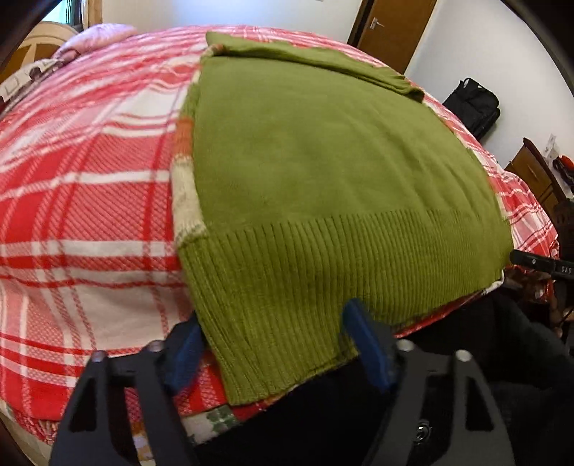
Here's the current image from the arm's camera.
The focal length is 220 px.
camera depth of pixel 117,154	0.083 metres
camera range to pixel 333,280	0.085 metres
estimated 3D distance, pixel 208,295 to pixel 333,280	0.048 metres
pixel 213,257 range from camera	0.073 metres
